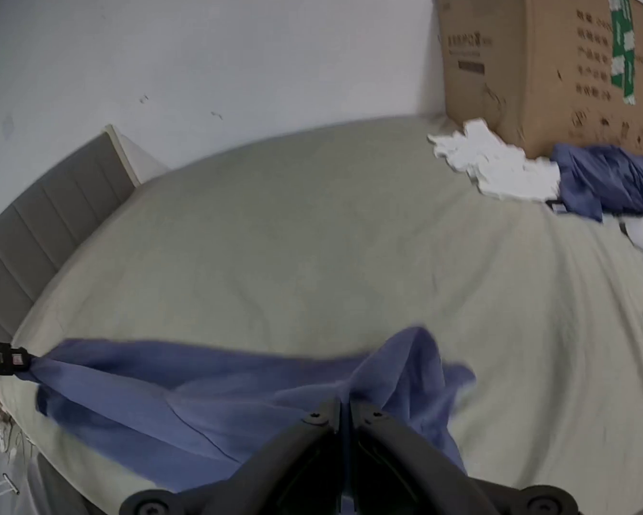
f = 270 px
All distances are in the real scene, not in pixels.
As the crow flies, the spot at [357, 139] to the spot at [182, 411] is 77.7cm.
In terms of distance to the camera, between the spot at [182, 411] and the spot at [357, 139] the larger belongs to the spot at [357, 139].
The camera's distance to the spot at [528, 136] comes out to 40.7cm.
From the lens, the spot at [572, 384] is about 15.7cm away.
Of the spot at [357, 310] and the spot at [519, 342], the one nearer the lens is the spot at [519, 342].
